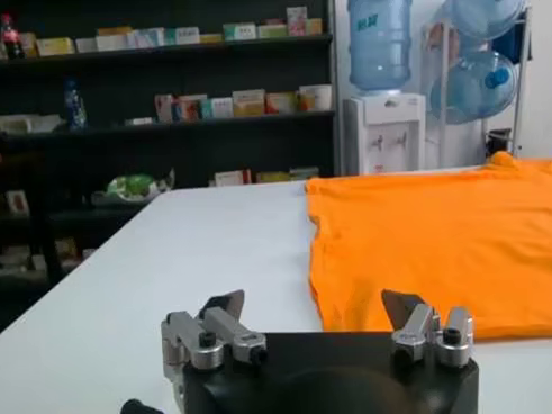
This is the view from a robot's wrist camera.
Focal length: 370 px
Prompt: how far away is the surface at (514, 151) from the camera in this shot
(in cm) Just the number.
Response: 160

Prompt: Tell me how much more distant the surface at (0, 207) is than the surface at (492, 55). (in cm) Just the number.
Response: 45

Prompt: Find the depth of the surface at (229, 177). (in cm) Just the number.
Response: 185

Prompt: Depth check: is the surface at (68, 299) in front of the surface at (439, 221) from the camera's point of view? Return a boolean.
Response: True

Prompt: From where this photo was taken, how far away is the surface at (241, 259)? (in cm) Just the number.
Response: 39

